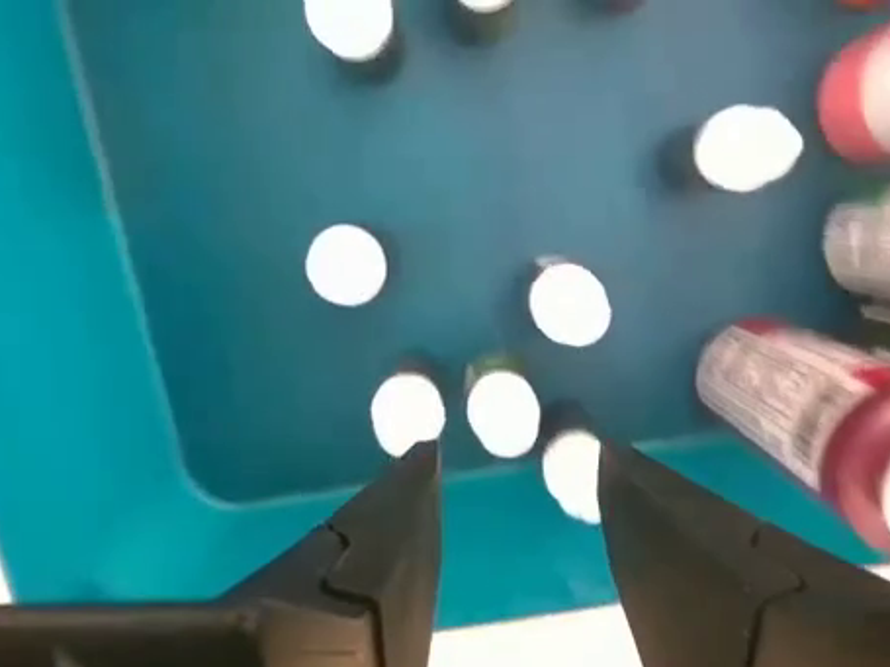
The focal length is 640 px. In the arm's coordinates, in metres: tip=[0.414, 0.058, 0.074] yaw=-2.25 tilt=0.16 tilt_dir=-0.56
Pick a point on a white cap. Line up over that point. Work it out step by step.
White cap: at (746, 147)
Spot straight below the gripper: (505, 384)
Offset right in the picture ~ 0.052 m
Offset up in the picture ~ 0.058 m
Picture right, in the arm's axes = (cos(yaw), sin(yaw)) = (cos(-2.25), sin(-2.25)) = (-0.628, -0.778)
Picture up, in the arm's axes = (-sin(yaw), cos(yaw)) = (0.778, -0.628)
Move = offset right * picture right + offset up * picture up = 0.052 * (-0.628, -0.778) + 0.058 * (0.778, -0.628) = (0.012, -0.077) m
Target = tip + move = (0.414, 0.058) + (0.012, -0.077) = (0.426, -0.019) m
Length of the move = sqrt(0.012**2 + (-0.077)**2) = 0.078 m
Lined up to begin with (within 0.02 m)? 0.078 >= 0.02, so no
